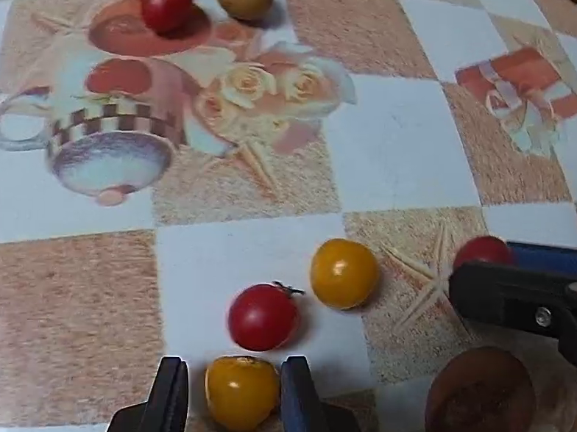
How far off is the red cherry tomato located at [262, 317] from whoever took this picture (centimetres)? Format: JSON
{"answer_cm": 12.9}
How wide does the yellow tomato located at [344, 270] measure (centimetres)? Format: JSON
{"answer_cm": 2.2}
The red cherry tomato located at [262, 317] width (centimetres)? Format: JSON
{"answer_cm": 2.1}
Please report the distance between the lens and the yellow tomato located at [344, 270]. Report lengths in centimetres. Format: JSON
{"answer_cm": 13.5}
